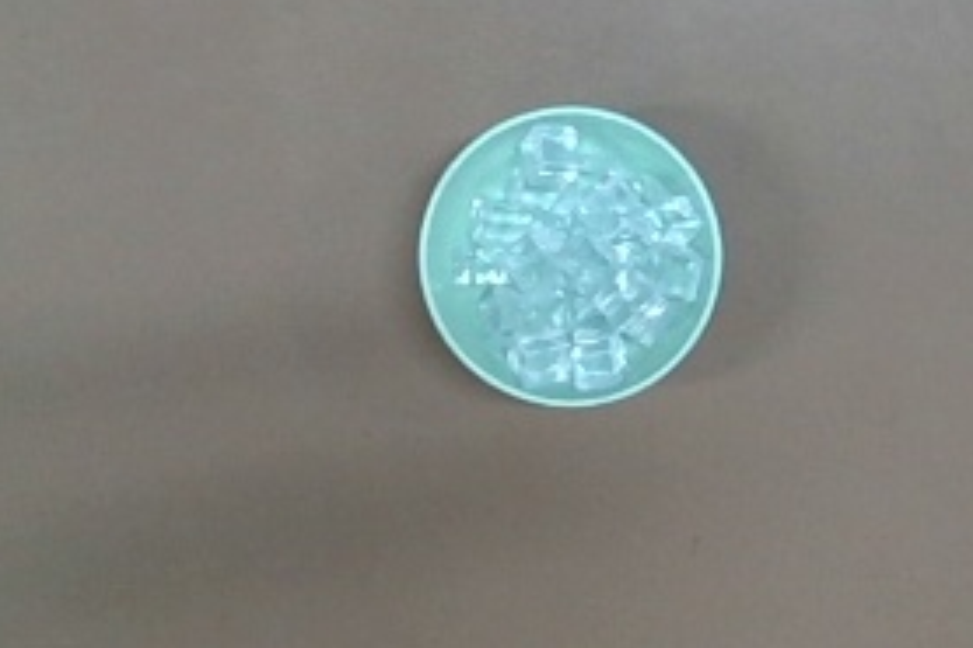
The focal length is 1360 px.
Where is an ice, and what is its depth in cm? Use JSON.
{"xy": [572, 260], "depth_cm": 61.9}
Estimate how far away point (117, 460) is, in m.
0.663
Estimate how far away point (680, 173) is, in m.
0.606
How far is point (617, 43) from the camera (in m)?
0.645
